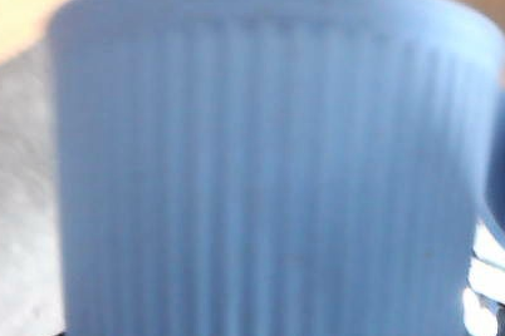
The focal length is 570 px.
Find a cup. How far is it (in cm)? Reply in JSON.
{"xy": [274, 129], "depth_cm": 6.8}
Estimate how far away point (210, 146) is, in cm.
6.8
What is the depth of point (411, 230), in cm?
7.7
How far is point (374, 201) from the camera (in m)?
0.073
